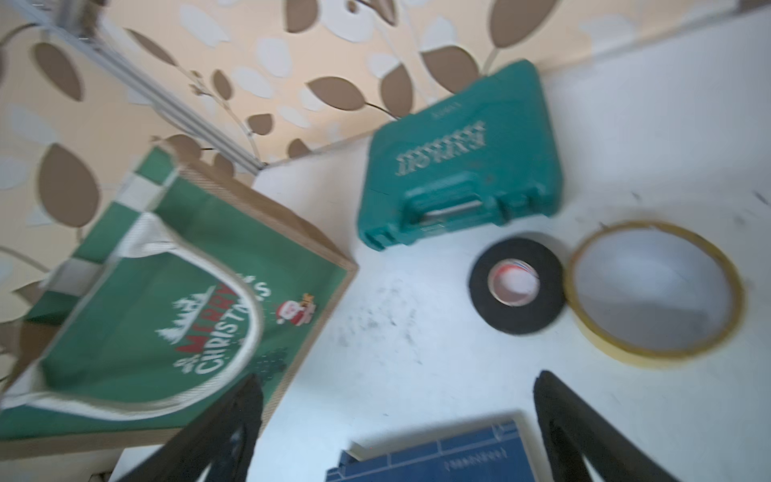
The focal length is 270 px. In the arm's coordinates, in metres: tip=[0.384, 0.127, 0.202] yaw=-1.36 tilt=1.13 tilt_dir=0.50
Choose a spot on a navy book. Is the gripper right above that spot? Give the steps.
Navy book: at (483, 456)
Where the gripper would land: (511, 414)
Gap right in the image ≈ -0.024 m
Gap up in the image ≈ -0.027 m
Image right, in the arm's axes = (cos(yaw), sin(yaw)) = (cos(-1.36), sin(-1.36)) = (0.209, -0.978)
Image up, in the arm's axes = (-sin(yaw), cos(yaw)) = (0.978, 0.209)
Move = gap right × image right + gap up × image up = -0.024 × (0.209, -0.978) + (-0.027) × (0.978, 0.209) = (-0.031, 0.018) m
Target = tip + move = (0.384, 0.127) + (-0.031, 0.018) = (0.353, 0.145) m
Distance to move = √((-0.031)² + 0.018²) = 0.036 m
Lined up (within 0.02 m)? 0.036 ≥ 0.02, so no
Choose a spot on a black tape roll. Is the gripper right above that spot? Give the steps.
Black tape roll: at (520, 255)
Where the gripper would land: (511, 414)
Gap right in the image ≈ 0.042 m
Gap up in the image ≈ 0.123 m
Image right, in the arm's axes = (cos(yaw), sin(yaw)) = (cos(-1.36), sin(-1.36)) = (0.209, -0.978)
Image up, in the arm's axes = (-sin(yaw), cos(yaw)) = (0.978, 0.209)
Move = gap right × image right + gap up × image up = 0.042 × (0.209, -0.978) + 0.123 × (0.978, 0.209) = (0.129, -0.015) m
Target = tip + move = (0.384, 0.127) + (0.129, -0.015) = (0.513, 0.112) m
Distance to move = √(0.129² + (-0.015)²) = 0.130 m
Lined up (within 0.02 m)? 0.130 ≥ 0.02, so no
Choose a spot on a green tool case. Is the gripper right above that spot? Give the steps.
Green tool case: at (464, 168)
Where the gripper would land: (511, 414)
Gap right in the image ≈ 0.013 m (measured parallel to the ground, though from here the point appears left of the landing spot)
Gap up in the image ≈ 0.217 m
Image right, in the arm's axes = (cos(yaw), sin(yaw)) = (cos(-1.36), sin(-1.36)) = (0.209, -0.978)
Image up, in the arm's axes = (-sin(yaw), cos(yaw)) = (0.978, 0.209)
Move = gap right × image right + gap up × image up = 0.013 × (0.209, -0.978) + 0.217 × (0.978, 0.209) = (0.215, 0.033) m
Target = tip + move = (0.384, 0.127) + (0.215, 0.033) = (0.599, 0.160) m
Distance to move = √(0.215² + 0.033²) = 0.218 m
Lined up (within 0.02 m)? 0.218 ≥ 0.02, so no
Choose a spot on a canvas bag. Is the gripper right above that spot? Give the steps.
Canvas bag: at (183, 278)
Where the gripper would land: (511, 414)
Gap right in the image ≈ -0.237 m
Gap up in the image ≈ 0.100 m
Image right, in the arm's axes = (cos(yaw), sin(yaw)) = (cos(-1.36), sin(-1.36)) = (0.209, -0.978)
Image up, in the arm's axes = (-sin(yaw), cos(yaw)) = (0.978, 0.209)
Move = gap right × image right + gap up × image up = -0.237 × (0.209, -0.978) + 0.100 × (0.978, 0.209) = (0.048, 0.253) m
Target = tip + move = (0.384, 0.127) + (0.048, 0.253) = (0.432, 0.380) m
Distance to move = √(0.048² + 0.253²) = 0.258 m
Lined up (within 0.02 m)? 0.258 ≥ 0.02, so no
